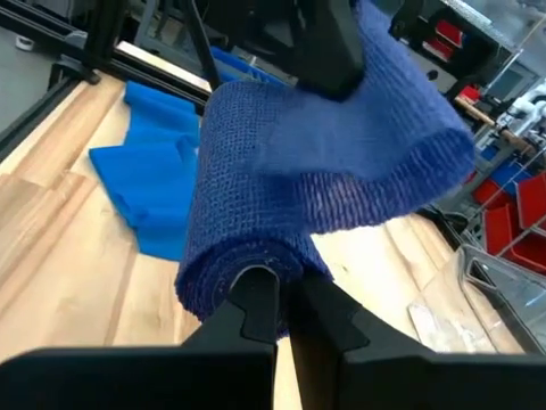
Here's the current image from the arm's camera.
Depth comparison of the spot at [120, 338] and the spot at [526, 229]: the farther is the spot at [526, 229].
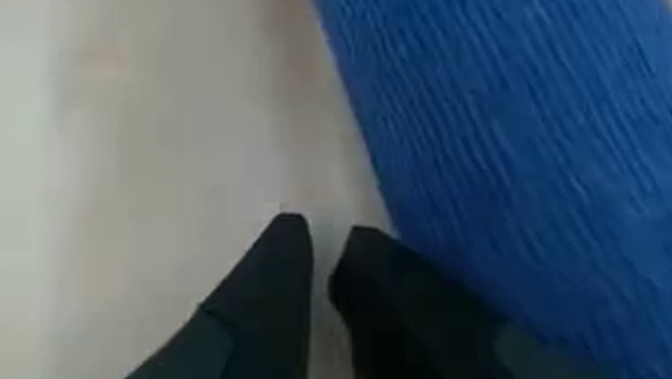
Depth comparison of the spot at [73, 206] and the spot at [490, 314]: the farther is the spot at [73, 206].
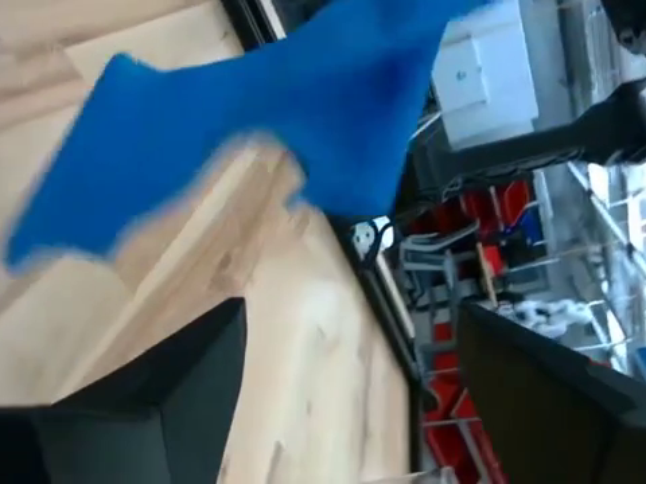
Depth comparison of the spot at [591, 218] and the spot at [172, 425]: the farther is the spot at [591, 218].
